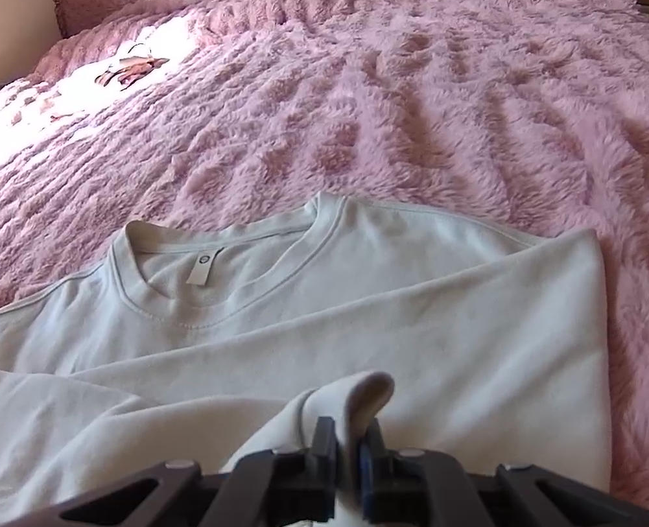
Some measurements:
From the camera, how far is the spot at (194, 124)? Answer: 0.655 m
In this picture, how far from the camera is the spot at (509, 478)? Answer: 0.079 m
Quick one: the spot at (385, 171) or the spot at (480, 45), which is farther out from the camera? Answer: The spot at (480, 45)
What's the camera's distance to the spot at (54, 72)? Answer: 1.410 m
For this image, is the spot at (76, 84) less than 0.8 m away from the camera? True or false? Answer: False
What's the depth of the spot at (112, 190) in this frame? Answer: 0.529 m
If you measured straight from the spot at (385, 171) to the spot at (480, 45) with a ruler, what would you get? Answer: 0.474 m
I need the actual distance from the spot at (54, 72) to the spot at (194, 124), not the on-screen one. Answer: 1.172 m
